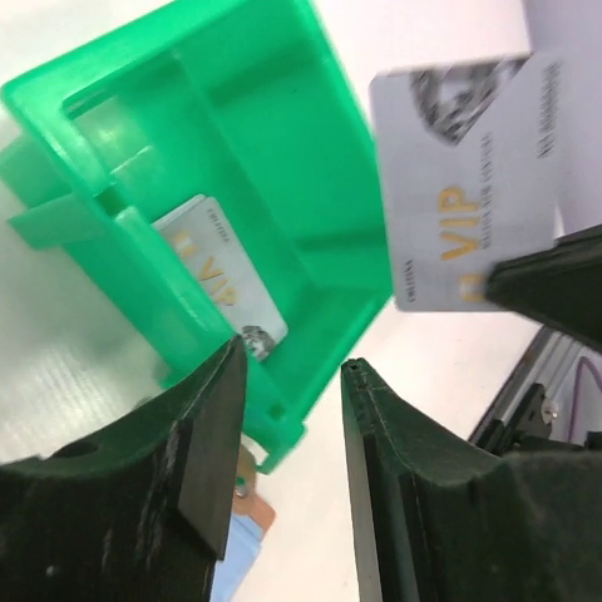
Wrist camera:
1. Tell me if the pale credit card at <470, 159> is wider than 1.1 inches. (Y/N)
Y
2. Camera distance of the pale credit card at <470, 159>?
14.6 centimetres
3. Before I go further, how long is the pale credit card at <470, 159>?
8.1 centimetres
